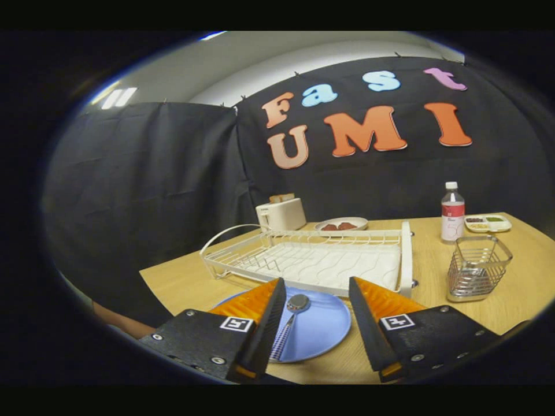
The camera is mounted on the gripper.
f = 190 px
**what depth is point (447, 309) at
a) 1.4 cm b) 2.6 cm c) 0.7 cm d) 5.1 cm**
d

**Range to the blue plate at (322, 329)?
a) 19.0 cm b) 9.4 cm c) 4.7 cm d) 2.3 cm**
a

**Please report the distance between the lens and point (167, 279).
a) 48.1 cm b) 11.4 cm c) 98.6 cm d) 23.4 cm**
a

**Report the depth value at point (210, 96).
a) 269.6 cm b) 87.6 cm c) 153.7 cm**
c

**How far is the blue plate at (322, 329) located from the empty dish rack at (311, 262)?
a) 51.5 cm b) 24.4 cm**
b

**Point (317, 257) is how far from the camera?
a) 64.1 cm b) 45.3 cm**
b

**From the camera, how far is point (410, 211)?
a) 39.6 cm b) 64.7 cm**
b

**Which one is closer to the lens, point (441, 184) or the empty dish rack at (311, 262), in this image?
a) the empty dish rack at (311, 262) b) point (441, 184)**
a

